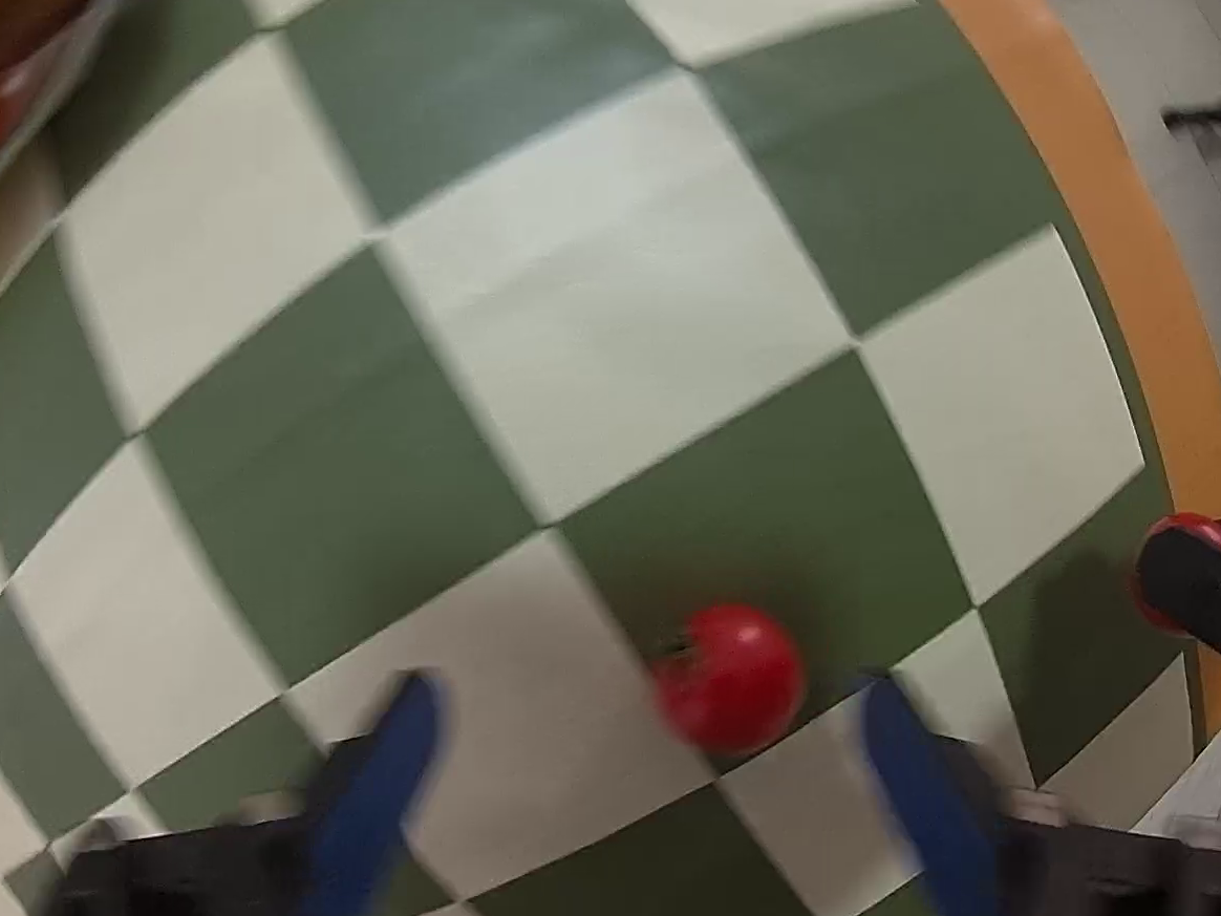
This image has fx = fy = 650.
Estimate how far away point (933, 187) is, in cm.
14.0
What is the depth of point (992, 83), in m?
0.14
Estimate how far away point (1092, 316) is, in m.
0.15
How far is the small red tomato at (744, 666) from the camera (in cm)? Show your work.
Physical span: about 3.3 cm
Edge pixels: (683, 739), (781, 624)
Span in the image = sqrt((781 - 683)^2 + (739 - 624)^2) = 151 px
Depth = focal length * physical span / span in the image = 650 * 3.3 / 151 = 14.2 cm
